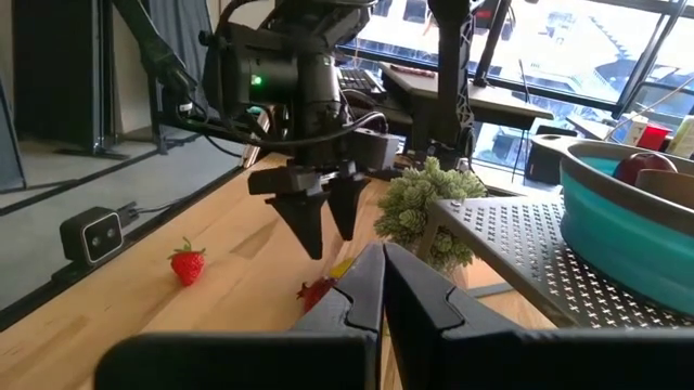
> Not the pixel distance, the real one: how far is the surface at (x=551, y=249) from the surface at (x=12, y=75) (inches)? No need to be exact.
130 in
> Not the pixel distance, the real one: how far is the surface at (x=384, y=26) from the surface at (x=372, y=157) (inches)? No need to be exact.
133 in
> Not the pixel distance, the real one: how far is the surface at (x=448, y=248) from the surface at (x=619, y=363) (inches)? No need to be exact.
13 in
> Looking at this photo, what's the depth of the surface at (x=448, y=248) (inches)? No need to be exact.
14 in
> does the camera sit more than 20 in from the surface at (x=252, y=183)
no
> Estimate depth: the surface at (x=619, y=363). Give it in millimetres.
35 mm
